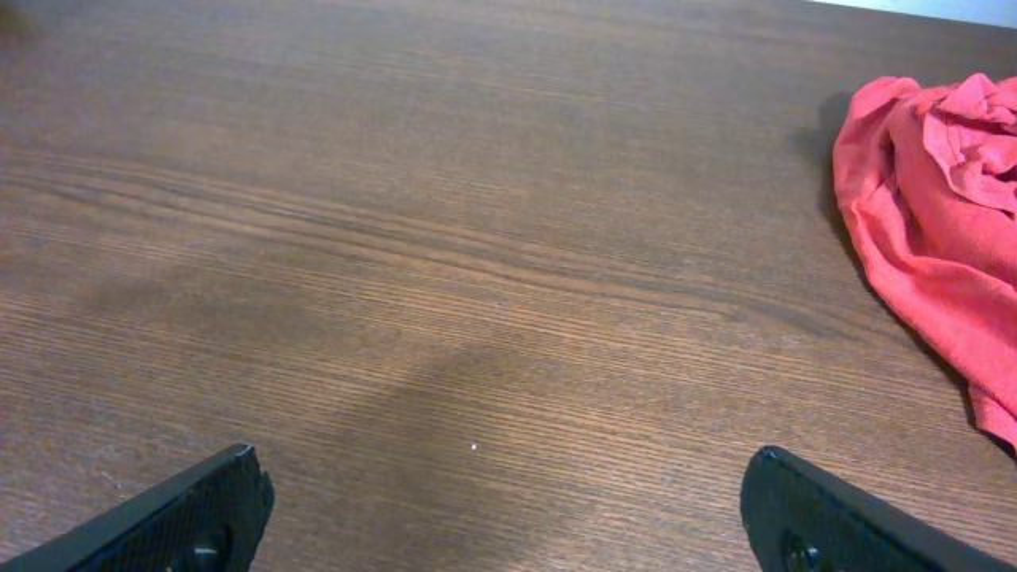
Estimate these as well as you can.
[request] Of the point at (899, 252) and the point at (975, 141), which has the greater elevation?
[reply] point at (975, 141)
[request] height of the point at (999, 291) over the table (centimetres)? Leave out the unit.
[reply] 3.8
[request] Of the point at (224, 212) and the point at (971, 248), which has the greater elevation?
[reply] point at (971, 248)
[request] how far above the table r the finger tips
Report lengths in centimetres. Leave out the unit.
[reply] 11.2
